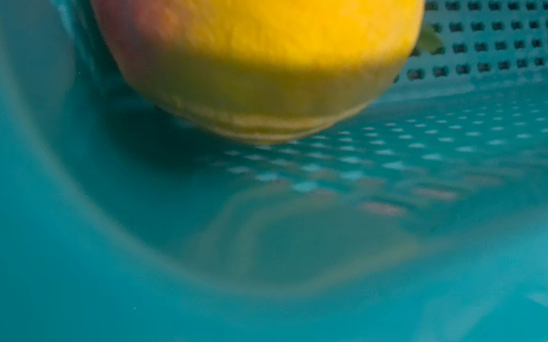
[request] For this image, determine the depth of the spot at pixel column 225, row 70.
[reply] 0.079 m
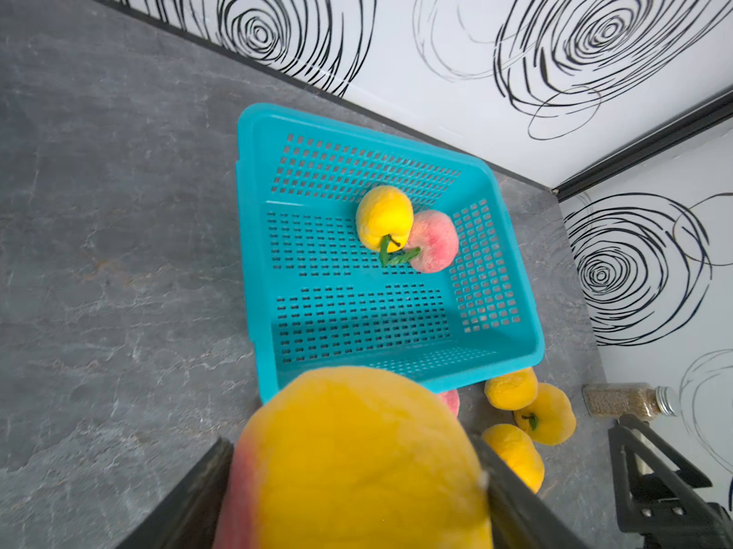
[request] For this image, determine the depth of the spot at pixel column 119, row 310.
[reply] 0.259 m
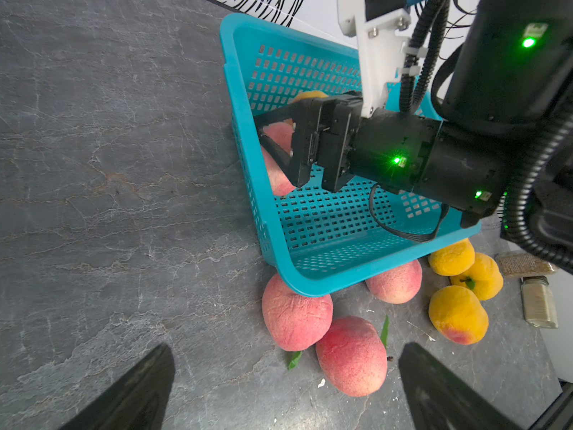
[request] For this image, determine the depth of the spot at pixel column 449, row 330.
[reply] 0.360 m
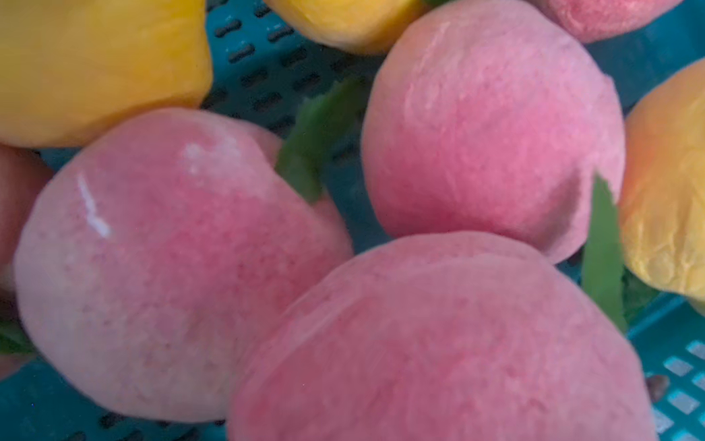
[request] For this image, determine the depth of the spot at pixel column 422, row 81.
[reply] 0.107 m
